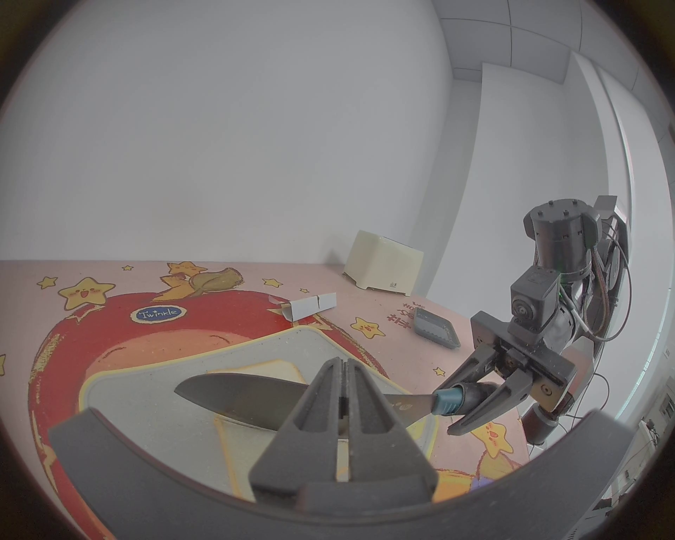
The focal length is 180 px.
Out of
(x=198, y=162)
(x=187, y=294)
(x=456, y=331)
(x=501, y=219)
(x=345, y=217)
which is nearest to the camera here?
(x=187, y=294)

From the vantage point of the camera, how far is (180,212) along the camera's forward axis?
0.26 meters

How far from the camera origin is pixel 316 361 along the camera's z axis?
18.3 cm

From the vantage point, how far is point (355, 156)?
0.57 m

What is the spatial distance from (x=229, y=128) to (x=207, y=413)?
0.42 meters

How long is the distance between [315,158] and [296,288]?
13.72 inches

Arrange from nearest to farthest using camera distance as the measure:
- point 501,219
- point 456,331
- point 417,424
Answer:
1. point 417,424
2. point 456,331
3. point 501,219

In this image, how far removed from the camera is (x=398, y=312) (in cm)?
42.5

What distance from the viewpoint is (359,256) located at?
543 mm

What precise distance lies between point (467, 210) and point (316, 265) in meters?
1.14

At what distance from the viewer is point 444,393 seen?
95 millimetres

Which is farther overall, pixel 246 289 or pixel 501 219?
pixel 501 219

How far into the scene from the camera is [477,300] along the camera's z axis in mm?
1079

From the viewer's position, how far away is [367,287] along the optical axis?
0.52 metres

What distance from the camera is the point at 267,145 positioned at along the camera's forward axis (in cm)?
33.2

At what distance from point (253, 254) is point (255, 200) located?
126 millimetres

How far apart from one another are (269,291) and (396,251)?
369mm

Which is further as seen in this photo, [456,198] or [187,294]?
[456,198]

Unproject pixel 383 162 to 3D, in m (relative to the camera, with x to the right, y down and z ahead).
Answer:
(0.191, -0.458, 0.704)

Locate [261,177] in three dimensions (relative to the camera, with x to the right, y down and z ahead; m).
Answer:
(-0.168, -0.200, 0.357)

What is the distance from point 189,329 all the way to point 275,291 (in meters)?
0.17

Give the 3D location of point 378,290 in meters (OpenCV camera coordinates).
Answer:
(0.121, 0.066, 0.547)
